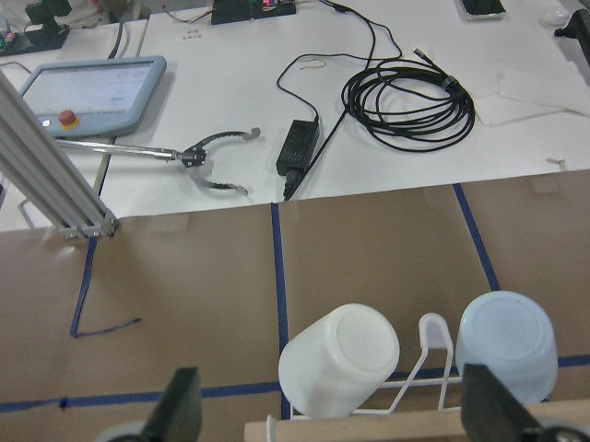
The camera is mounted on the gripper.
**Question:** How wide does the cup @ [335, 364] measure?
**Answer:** The width of the cup @ [335, 364] is 63 mm.

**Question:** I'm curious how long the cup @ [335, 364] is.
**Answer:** The overall length of the cup @ [335, 364] works out to 100 mm.

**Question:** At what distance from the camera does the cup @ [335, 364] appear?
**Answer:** The range from the camera to the cup @ [335, 364] is 285 mm.

